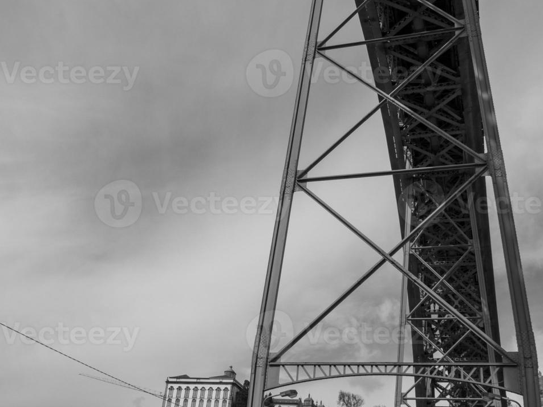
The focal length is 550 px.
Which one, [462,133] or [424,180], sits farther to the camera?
[424,180]

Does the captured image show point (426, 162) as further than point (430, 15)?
Yes

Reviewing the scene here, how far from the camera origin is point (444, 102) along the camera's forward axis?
33.1ft

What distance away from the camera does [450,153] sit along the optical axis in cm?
1181

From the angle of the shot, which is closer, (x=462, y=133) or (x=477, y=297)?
(x=462, y=133)

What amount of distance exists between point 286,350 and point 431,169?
345 cm

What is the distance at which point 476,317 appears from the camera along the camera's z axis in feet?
52.7

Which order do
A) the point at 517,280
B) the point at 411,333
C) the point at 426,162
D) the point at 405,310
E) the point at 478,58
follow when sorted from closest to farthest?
1. the point at 517,280
2. the point at 478,58
3. the point at 426,162
4. the point at 405,310
5. the point at 411,333

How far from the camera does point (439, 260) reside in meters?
15.6

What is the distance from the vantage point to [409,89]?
34.0 ft

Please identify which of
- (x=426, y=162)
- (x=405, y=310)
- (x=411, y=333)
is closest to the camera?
(x=426, y=162)

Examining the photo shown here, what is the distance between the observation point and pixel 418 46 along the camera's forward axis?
32.2ft

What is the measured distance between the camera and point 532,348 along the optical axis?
20.0 feet

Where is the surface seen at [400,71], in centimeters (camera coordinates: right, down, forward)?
(235, -241, 1021)

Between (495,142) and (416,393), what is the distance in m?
13.7

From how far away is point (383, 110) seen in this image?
1096cm

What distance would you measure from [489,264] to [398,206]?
10.9 feet

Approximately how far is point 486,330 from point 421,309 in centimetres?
345

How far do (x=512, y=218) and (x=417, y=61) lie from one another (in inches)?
167

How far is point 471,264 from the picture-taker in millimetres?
14832

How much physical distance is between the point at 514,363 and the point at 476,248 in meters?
7.25

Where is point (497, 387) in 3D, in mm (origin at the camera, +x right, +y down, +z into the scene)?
(2522, 2058, 6140)

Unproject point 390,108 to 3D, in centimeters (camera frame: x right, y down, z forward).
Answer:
(228, -182, 1070)
